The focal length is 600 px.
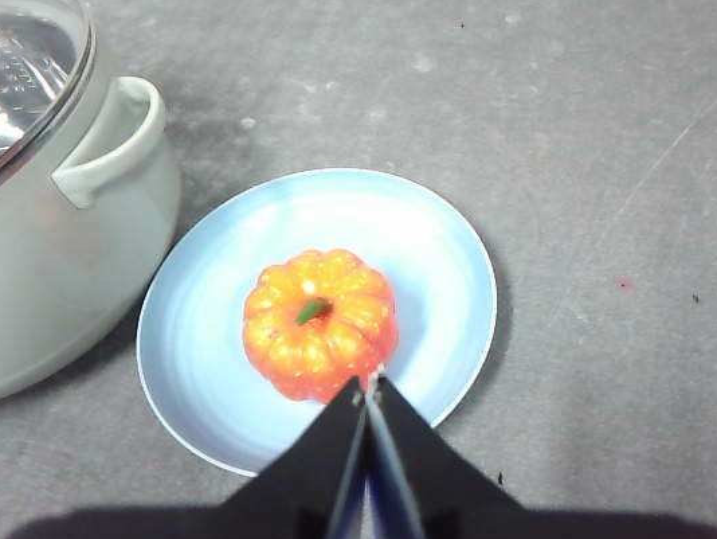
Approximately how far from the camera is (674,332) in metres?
0.320

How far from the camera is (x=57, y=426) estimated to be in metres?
0.342

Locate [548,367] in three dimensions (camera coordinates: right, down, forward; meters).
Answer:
(0.101, 0.052, 0.320)

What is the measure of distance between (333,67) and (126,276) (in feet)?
0.838

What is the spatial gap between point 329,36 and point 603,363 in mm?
358

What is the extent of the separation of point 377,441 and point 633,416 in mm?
240

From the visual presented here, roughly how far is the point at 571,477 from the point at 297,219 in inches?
8.75

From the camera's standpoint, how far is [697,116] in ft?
1.329

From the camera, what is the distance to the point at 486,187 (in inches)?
15.69

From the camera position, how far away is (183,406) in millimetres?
324

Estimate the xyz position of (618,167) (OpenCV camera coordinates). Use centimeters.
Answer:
(16.8, -6.6, 39.0)

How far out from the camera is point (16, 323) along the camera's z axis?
297mm

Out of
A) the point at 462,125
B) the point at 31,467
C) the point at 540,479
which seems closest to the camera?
the point at 540,479

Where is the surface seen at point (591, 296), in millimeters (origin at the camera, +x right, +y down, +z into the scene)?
(131, 15, 340)

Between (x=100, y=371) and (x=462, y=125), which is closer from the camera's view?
(x=100, y=371)

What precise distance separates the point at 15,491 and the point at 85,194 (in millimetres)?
165

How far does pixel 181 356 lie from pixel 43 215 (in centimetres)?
10.7

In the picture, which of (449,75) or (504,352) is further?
(449,75)

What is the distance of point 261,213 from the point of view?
1.295ft

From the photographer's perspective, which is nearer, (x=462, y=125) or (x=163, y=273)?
(x=163, y=273)

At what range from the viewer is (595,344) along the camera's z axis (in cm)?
32.3

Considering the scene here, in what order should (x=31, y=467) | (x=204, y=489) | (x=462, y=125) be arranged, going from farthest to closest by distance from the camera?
(x=462, y=125), (x=31, y=467), (x=204, y=489)

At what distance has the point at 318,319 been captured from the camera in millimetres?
292
